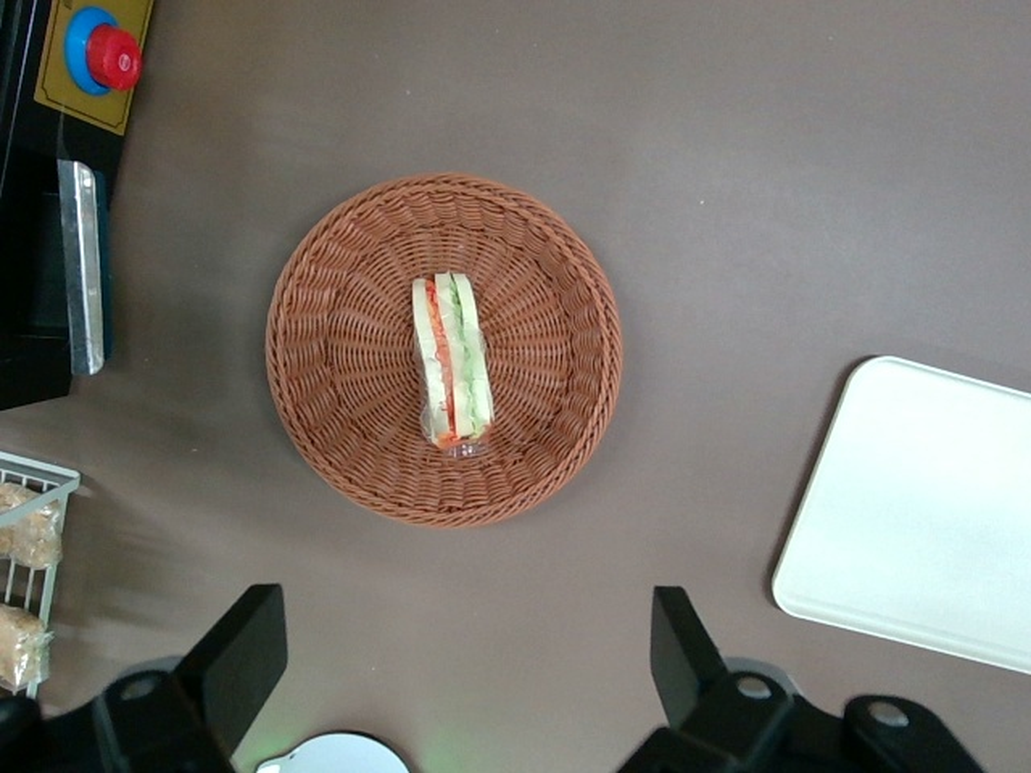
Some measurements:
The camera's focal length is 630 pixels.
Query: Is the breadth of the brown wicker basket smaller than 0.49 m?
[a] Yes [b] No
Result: a
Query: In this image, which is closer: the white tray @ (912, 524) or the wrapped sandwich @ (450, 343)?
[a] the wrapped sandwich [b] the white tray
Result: a
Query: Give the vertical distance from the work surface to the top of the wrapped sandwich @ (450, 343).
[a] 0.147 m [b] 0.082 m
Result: b
